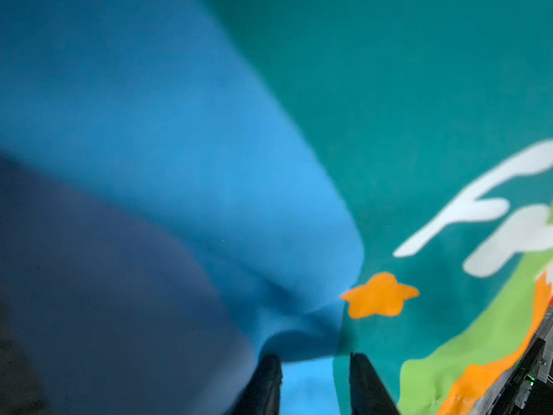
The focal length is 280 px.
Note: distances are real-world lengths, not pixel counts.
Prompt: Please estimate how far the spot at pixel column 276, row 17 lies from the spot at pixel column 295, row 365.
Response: About 9.6 centimetres apart.

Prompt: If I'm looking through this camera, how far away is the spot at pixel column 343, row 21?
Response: It's roughly 4.4 centimetres from the lens.

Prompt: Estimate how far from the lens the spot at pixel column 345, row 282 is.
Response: Close to 9.0 centimetres.

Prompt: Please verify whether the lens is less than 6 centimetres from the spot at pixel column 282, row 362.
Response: no

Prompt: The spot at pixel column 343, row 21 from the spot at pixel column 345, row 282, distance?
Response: Straight line: 6.9 centimetres.

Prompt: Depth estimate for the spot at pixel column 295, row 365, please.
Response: Looks like 9.9 centimetres.

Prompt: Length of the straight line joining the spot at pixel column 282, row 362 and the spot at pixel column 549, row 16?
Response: Estimated: 10.9 centimetres.

